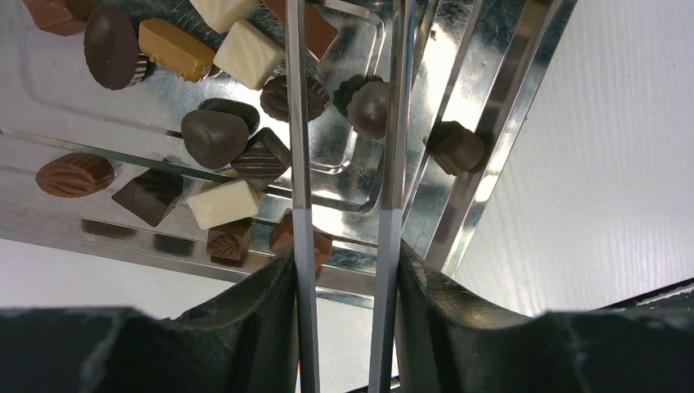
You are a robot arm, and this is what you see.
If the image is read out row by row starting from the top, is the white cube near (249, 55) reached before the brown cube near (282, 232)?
yes
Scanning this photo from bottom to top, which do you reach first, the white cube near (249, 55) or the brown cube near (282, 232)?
the brown cube
